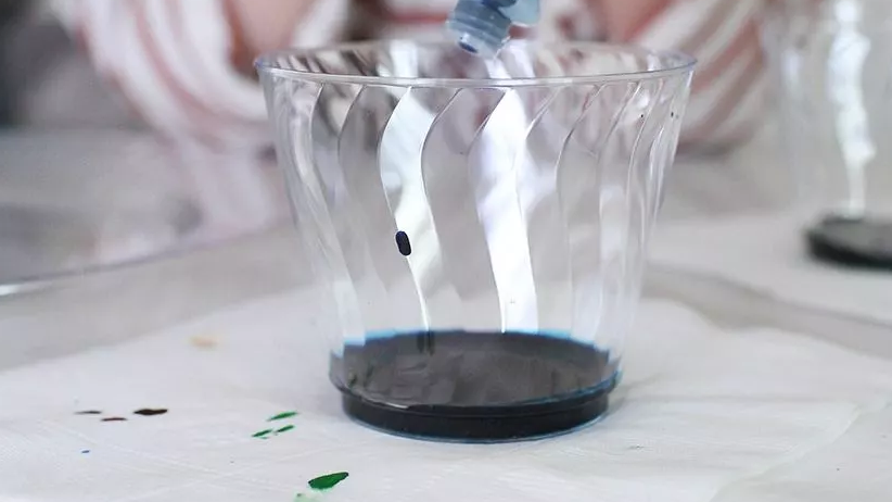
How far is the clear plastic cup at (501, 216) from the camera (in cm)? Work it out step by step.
Edges: (258, 69), (692, 71)
Physical span ~ 8.2 cm
Apparent span = sqrt((692 - 258)**2 + (71 - 69)**2) = 434 px
Focal length ~ 1250 px
Distance = focal length * physical span / apparent span = 1250 * 8.2 / 434 = 23.6 cm
